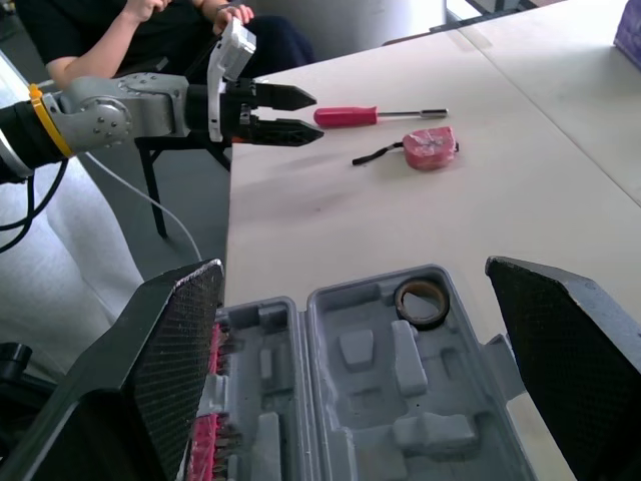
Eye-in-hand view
the point at (584, 44) camera distance (centimeters)	54.6
nearer the camera, the point at (172, 447) or the point at (477, 246)	point at (172, 447)
the point at (221, 134) depth (centimeters)	40.8
depth to the point at (575, 467) (centimeters)	6.9
